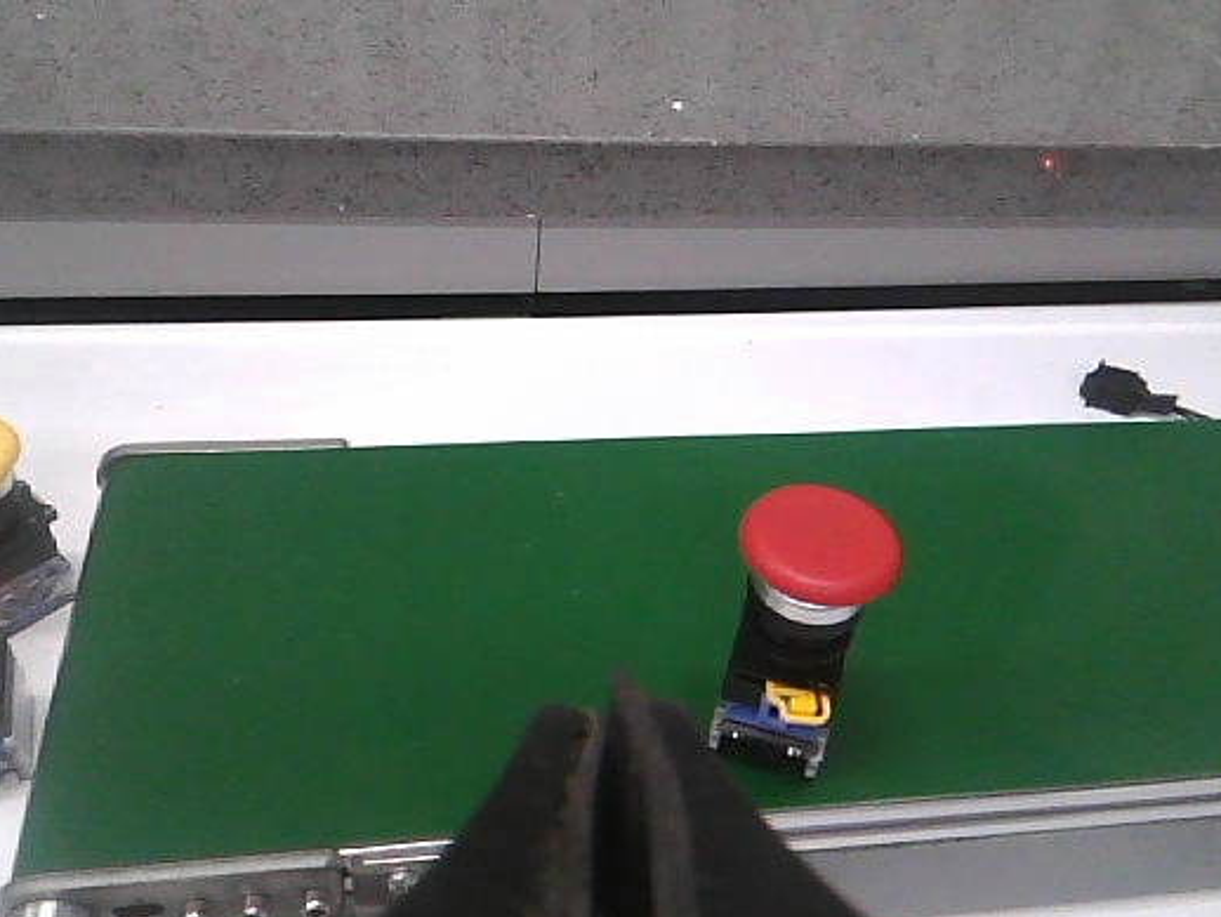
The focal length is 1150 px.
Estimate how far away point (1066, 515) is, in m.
0.40
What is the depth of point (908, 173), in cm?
53.5
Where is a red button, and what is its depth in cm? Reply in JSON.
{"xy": [819, 543], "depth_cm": 28.2}
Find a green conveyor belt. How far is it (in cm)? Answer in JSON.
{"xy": [321, 637], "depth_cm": 33.4}
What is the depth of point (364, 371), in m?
0.53
